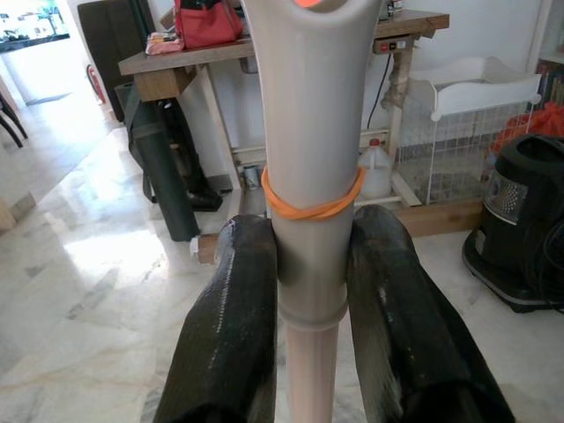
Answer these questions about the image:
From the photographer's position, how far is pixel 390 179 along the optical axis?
1.44 m

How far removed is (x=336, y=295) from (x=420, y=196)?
1.33m

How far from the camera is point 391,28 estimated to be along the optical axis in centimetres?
100.1

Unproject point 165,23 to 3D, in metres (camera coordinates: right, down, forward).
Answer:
(-0.418, -0.656, 1.259)

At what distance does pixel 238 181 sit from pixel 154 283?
1.785 feet

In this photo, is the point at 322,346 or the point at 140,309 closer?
the point at 322,346

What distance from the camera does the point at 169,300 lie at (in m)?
1.15

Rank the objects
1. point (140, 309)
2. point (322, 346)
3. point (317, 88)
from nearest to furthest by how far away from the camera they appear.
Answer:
point (317, 88) < point (322, 346) < point (140, 309)

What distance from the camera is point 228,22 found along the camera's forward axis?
1048 millimetres

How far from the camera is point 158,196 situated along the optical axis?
1.32m

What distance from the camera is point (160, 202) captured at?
1333 millimetres

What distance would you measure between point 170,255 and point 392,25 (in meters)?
1.06

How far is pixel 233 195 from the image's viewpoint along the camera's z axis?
5.015 ft

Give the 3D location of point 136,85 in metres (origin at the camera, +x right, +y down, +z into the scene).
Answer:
(-0.431, -0.363, 1.043)

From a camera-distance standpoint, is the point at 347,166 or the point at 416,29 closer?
the point at 347,166

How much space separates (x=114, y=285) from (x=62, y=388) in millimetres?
374

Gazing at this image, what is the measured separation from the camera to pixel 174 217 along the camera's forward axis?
1357mm
